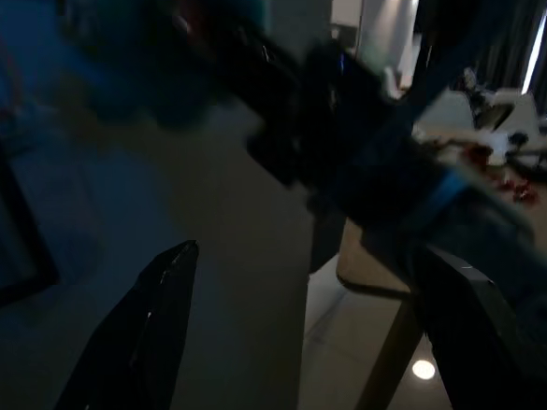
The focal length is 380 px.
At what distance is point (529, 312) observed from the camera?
0.142 meters

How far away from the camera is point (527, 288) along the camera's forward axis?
0.465 feet

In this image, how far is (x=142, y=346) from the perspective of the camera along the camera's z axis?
0.224 ft

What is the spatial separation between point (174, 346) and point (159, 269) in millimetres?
18

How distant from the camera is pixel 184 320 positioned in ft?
0.321

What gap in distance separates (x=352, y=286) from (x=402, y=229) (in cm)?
35.2

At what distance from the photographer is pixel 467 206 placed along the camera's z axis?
145 millimetres

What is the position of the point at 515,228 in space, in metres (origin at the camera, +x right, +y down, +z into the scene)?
(0.094, 0.009, 0.143)

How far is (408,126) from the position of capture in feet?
0.449

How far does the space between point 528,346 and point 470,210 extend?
88 millimetres

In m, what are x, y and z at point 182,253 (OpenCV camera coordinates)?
(-0.024, 0.013, 0.099)

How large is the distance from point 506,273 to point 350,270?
361mm

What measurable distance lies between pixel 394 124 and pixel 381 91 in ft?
0.050

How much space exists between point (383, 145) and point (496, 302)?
7.9cm

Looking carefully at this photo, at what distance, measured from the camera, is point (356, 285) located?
0.485 metres

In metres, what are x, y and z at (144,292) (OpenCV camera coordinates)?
(-0.028, 0.019, 0.080)

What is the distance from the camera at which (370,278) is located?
1.606 feet

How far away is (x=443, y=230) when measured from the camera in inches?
5.81
